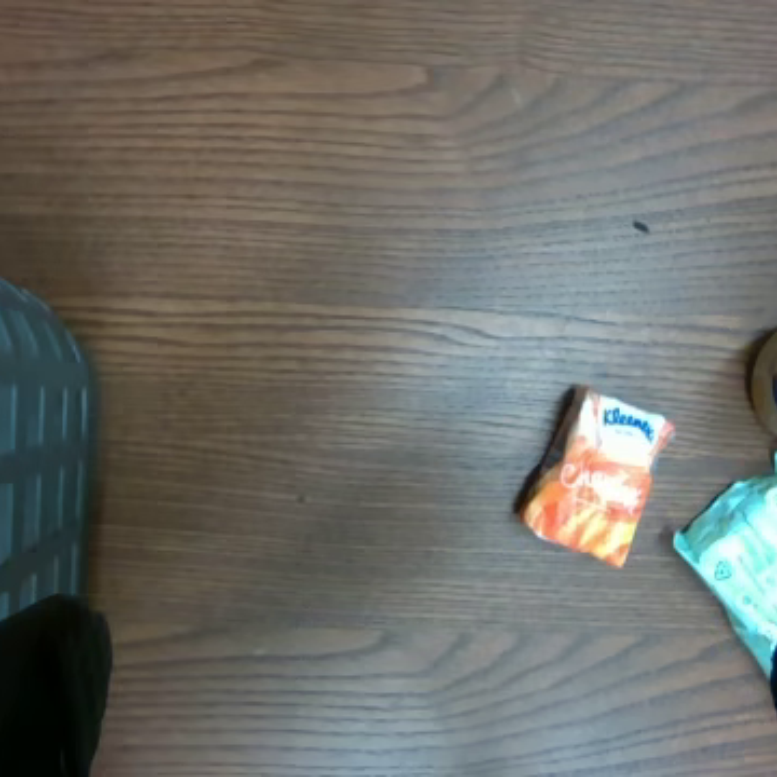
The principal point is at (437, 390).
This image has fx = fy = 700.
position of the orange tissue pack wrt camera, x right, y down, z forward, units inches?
2.8, 2.1, 12.9
